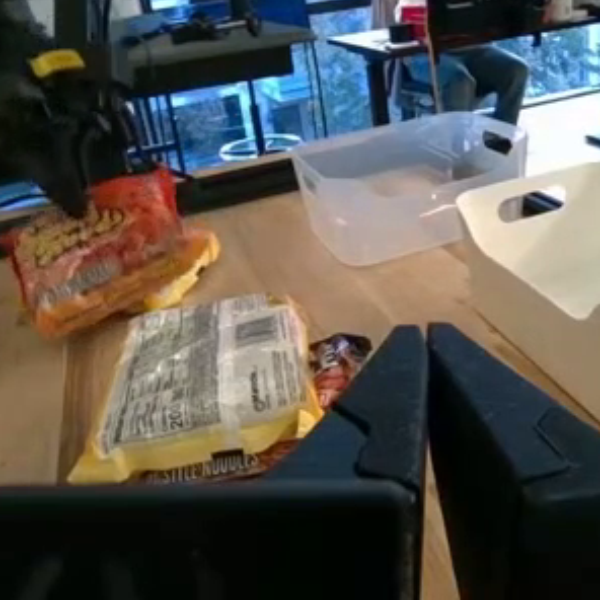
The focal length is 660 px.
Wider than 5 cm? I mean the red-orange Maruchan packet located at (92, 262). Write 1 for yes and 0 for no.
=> 1
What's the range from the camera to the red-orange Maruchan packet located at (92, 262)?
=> ~49.3 cm
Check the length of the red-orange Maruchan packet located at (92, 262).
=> ~12.3 cm
